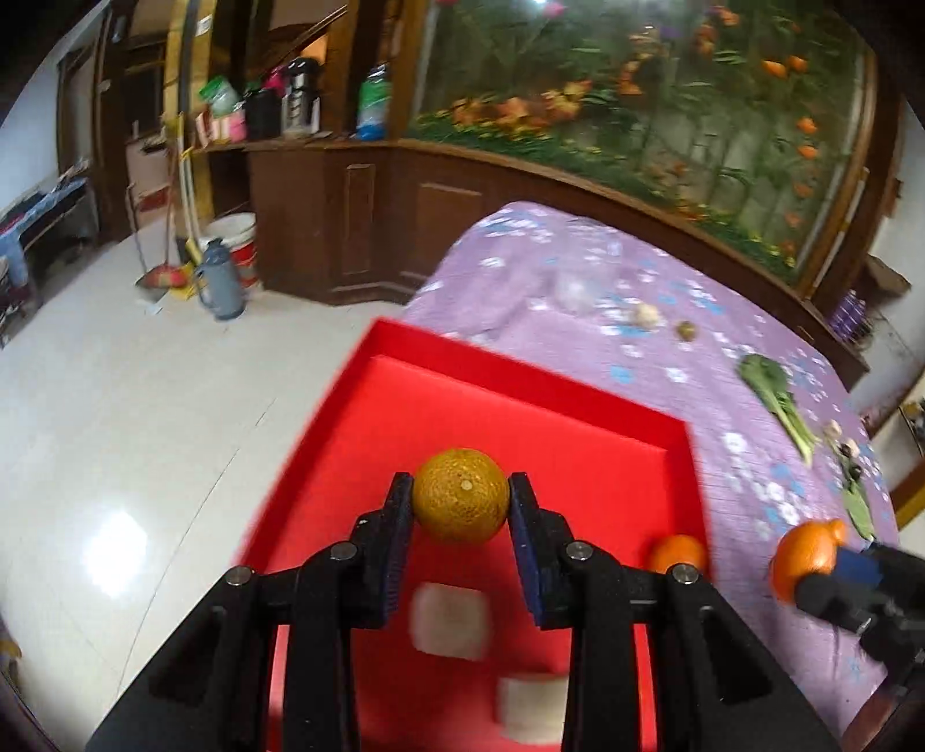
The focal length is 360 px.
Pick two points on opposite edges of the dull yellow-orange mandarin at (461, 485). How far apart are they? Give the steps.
Physical size: about 3.1 cm
Edges: (457, 541), (465, 447)
Apparent size = sqrt((465 - 457)^2 + (541 - 447)^2) = 94 px
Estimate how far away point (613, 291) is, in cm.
41.2
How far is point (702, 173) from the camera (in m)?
0.913
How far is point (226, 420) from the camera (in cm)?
101.9
